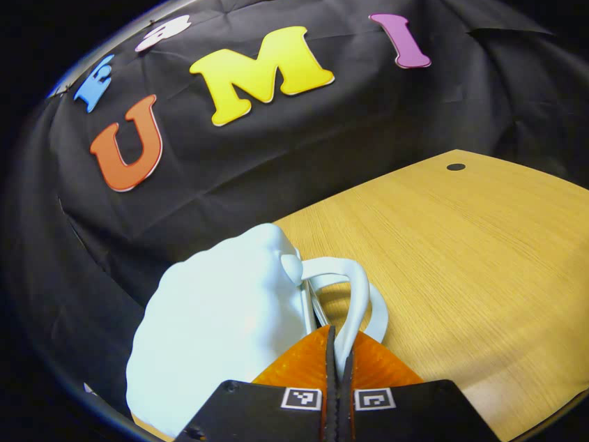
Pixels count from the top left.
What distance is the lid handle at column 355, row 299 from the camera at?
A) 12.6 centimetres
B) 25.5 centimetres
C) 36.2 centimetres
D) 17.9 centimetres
A) 12.6 centimetres
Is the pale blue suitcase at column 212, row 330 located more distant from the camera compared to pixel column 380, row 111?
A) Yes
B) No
B) No
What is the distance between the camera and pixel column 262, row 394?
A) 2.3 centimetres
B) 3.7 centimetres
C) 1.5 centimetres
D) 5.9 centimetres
D) 5.9 centimetres
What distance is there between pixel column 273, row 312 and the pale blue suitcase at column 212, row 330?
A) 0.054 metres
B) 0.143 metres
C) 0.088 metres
A) 0.054 metres
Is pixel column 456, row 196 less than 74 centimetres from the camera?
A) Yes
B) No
A) Yes
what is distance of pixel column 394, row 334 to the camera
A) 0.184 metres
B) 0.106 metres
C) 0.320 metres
A) 0.184 metres
